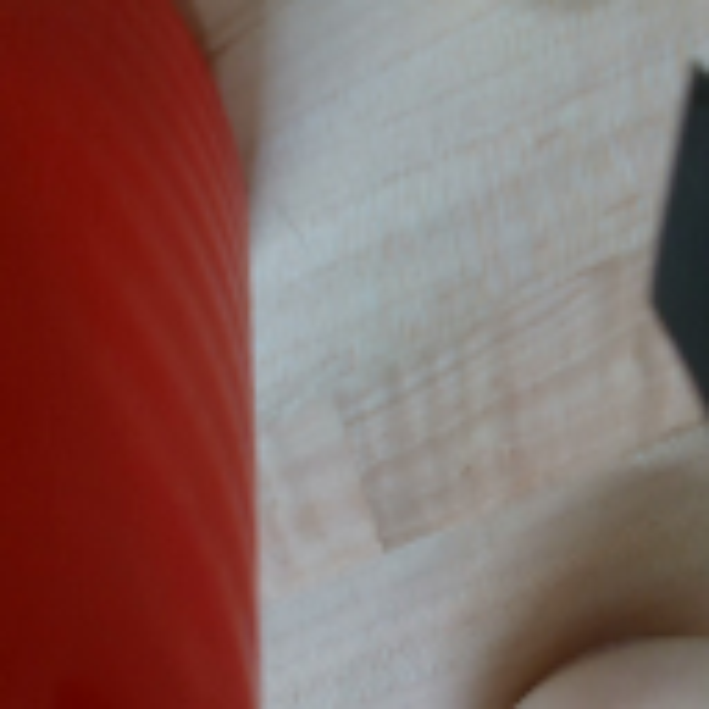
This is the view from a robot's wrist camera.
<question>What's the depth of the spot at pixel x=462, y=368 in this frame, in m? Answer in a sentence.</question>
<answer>From the viewpoint of this photo, the spot at pixel x=462, y=368 is 0.113 m away.</answer>
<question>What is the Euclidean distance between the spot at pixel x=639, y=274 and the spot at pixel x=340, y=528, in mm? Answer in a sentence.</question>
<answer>Taking depth into account, the spot at pixel x=639, y=274 and the spot at pixel x=340, y=528 are 61 mm apart.</answer>
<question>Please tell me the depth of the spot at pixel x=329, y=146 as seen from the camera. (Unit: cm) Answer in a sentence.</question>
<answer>The spot at pixel x=329, y=146 is at a depth of 9.7 cm.</answer>
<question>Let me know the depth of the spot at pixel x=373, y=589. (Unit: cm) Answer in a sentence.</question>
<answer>The spot at pixel x=373, y=589 sits 13.5 cm from the camera.</answer>
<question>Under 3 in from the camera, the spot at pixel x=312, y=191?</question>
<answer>No.</answer>
